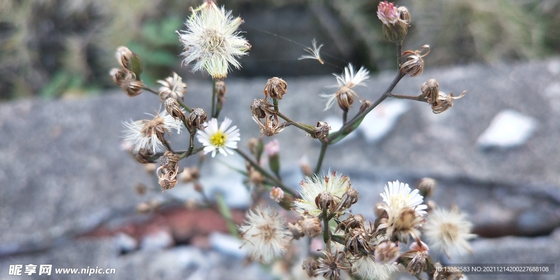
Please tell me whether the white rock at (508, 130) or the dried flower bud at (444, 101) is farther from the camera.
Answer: white rock
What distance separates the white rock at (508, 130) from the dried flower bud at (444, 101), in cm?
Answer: 11.3
